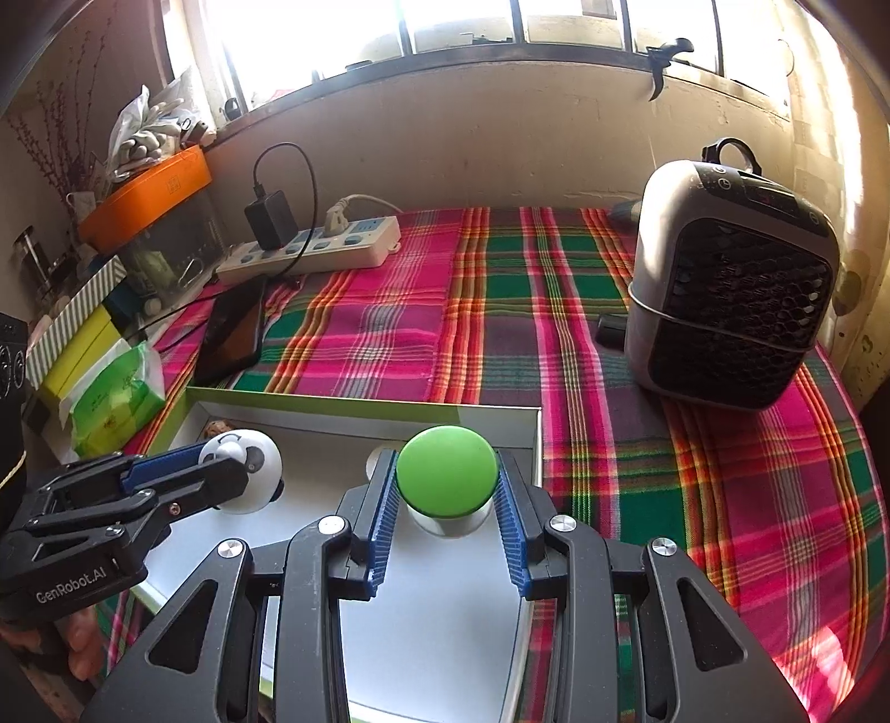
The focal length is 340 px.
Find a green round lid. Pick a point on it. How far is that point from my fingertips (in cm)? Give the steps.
Where the fingertips would meet: pixel (445, 467), depth ~ 12.9 cm
Green round lid: pixel (446, 470), depth ~ 10.5 cm
Ahead = object depth - fingertip depth = 10.5 - 12.9 = -2.4 cm
Right of the fingertips ~ 0.0 cm
Down from the fingertips ~ -0.6 cm
Straight-line distance = sqrt(ahead**2 + right**2 + down**2) = sqrt((-2.4)**2 + 0.0**2 + (-0.6)**2) = 2.5 cm
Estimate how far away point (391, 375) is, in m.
0.221
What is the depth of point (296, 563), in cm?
6.2
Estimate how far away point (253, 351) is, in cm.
25.5
